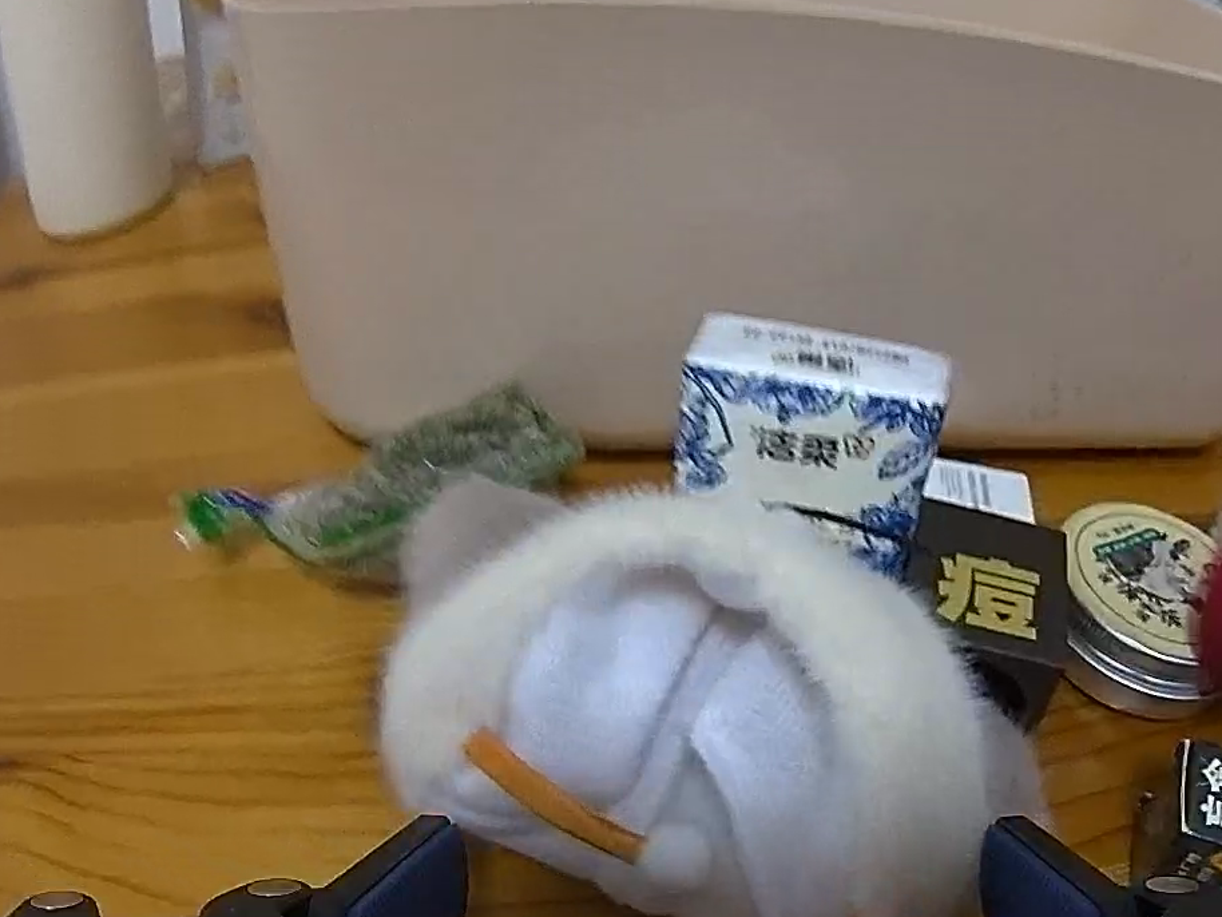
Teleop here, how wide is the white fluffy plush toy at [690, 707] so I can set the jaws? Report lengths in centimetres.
around 6.4 cm
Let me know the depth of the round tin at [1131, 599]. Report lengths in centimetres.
around 20.5 cm
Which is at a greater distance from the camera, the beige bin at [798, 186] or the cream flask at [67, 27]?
the cream flask
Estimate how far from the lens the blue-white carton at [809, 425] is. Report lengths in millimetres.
around 177 mm
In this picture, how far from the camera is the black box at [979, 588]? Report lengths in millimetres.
around 187 mm
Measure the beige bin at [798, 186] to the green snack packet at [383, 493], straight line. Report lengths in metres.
around 0.103 m
